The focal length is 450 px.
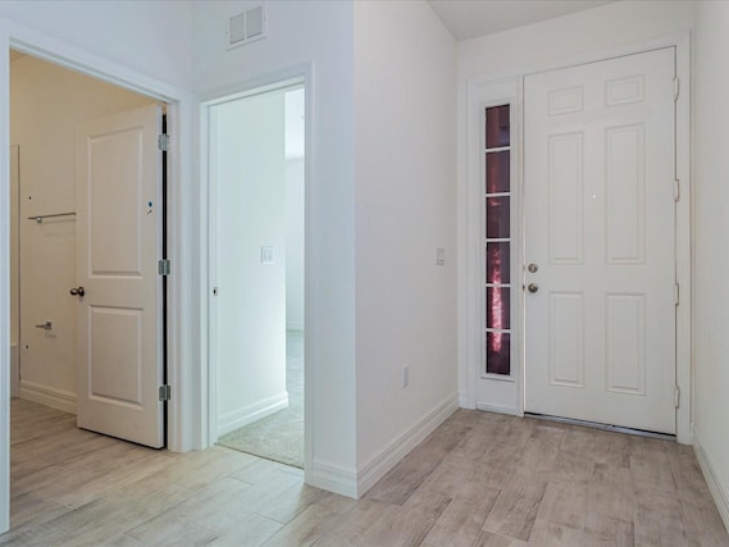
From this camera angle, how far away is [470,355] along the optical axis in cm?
340

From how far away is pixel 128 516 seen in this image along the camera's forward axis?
6.46 ft

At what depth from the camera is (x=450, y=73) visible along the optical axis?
10.9ft

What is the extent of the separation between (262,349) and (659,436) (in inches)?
104

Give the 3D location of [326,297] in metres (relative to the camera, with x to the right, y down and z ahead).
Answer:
(-0.19, 0.12, 2.23)

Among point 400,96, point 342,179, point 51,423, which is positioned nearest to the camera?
point 342,179

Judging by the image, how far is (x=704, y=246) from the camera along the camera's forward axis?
2345mm

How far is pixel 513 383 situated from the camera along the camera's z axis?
3.24 m

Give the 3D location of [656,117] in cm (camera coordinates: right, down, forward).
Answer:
(182, -97, 278)

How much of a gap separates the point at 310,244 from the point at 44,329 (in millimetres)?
2636

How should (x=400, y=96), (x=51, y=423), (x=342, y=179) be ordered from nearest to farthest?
(x=342, y=179), (x=400, y=96), (x=51, y=423)

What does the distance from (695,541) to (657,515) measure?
187 mm

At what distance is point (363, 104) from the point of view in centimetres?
221

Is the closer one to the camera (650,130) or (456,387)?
(650,130)

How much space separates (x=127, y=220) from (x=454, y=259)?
2221 mm

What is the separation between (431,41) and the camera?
298 cm

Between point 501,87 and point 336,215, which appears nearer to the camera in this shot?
point 336,215

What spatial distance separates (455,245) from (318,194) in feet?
4.91

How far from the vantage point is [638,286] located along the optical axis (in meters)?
2.84

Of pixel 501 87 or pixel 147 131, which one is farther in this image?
pixel 501 87

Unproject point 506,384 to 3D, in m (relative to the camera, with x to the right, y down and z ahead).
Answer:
(1.04, 0.81, 3.27)

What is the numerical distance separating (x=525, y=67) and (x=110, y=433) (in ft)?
12.1

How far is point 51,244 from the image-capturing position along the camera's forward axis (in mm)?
3508
